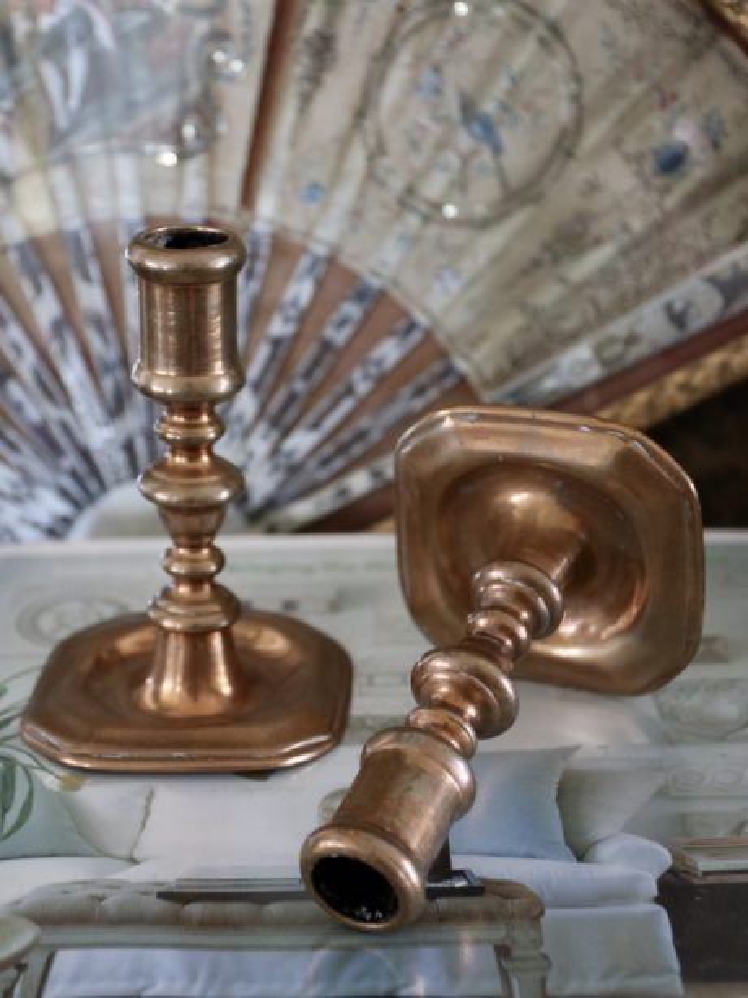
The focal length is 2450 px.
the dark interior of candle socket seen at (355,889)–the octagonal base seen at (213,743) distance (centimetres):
8
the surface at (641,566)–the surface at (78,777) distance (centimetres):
15
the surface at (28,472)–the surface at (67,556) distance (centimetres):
6
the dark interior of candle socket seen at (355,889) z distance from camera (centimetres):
54
